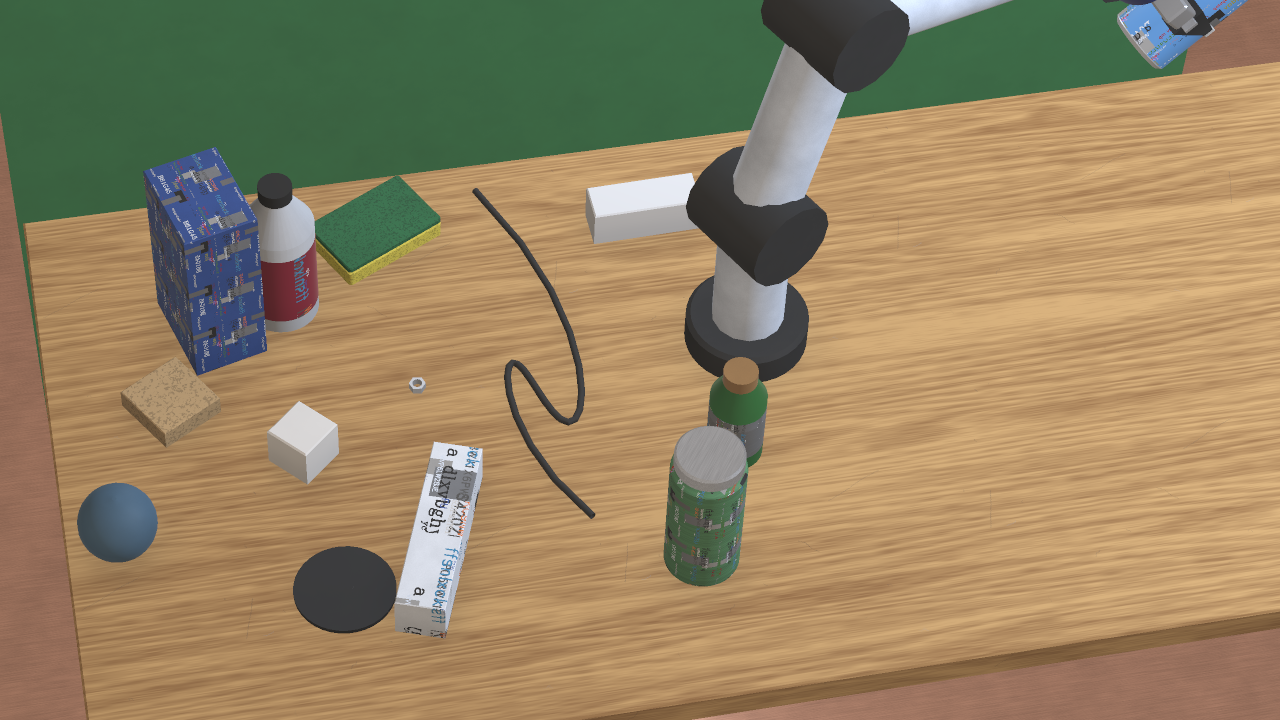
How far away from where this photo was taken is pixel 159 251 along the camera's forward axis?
9.858 feet

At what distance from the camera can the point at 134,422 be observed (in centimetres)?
300.5

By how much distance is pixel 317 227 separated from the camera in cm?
312.1

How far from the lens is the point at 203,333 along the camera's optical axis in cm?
300.0

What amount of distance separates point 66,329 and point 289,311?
20.0 cm

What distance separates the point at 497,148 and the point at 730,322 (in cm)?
61.2

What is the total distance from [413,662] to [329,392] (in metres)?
0.29

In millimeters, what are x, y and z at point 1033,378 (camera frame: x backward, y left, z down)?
(-3073, -349, 16)

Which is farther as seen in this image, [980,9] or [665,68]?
[665,68]

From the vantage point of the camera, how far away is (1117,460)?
3019mm

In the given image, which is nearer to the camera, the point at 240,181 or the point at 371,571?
the point at 371,571

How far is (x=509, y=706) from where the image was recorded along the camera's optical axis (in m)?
2.84

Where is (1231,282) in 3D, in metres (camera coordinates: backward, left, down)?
(-3.152, -0.538, -0.070)

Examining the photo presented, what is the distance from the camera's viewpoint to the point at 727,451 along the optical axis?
282.2 centimetres

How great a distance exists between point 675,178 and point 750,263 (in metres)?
0.25

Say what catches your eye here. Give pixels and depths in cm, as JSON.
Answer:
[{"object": "coaster", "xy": [344, 589], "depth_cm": 289.8}, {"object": "box", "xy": [206, 260], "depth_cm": 293.1}]

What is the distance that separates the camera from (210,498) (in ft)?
9.70

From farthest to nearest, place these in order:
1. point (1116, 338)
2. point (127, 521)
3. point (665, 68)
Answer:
point (665, 68), point (1116, 338), point (127, 521)
